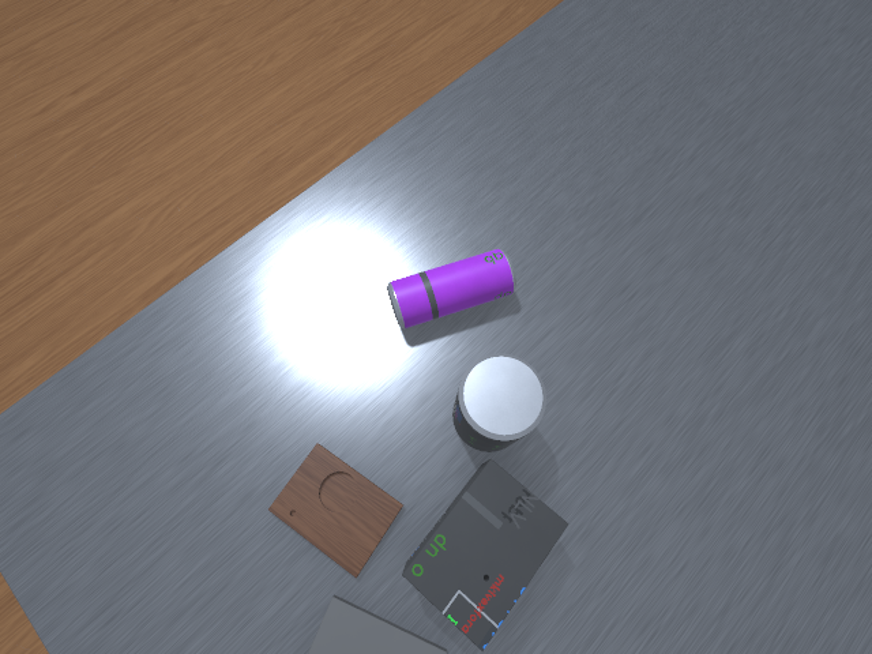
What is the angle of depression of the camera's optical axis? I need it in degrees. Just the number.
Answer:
70
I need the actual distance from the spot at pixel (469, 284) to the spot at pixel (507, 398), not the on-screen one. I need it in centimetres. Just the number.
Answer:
14.7
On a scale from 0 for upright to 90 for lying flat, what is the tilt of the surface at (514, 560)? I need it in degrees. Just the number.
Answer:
90
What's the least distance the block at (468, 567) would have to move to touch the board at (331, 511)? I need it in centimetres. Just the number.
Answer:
3.1
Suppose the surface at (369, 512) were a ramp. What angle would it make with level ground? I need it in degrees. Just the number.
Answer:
0
